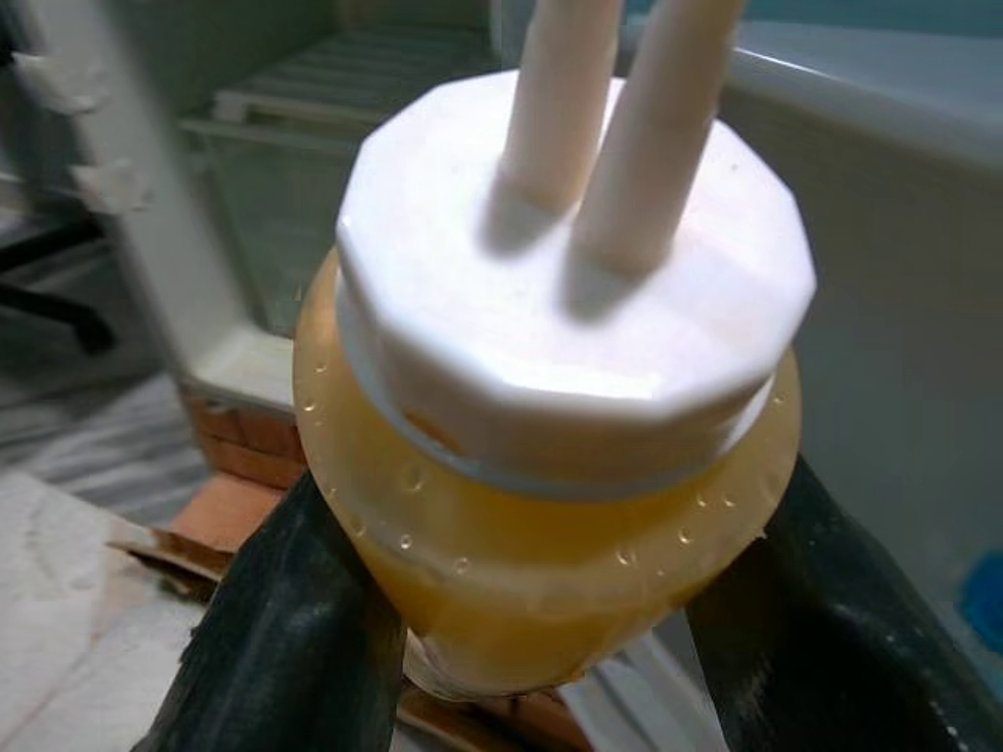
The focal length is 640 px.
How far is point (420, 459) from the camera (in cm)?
5.7
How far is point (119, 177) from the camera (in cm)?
49.3
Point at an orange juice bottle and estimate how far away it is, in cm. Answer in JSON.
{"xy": [549, 415], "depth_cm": 5.4}
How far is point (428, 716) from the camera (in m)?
0.55
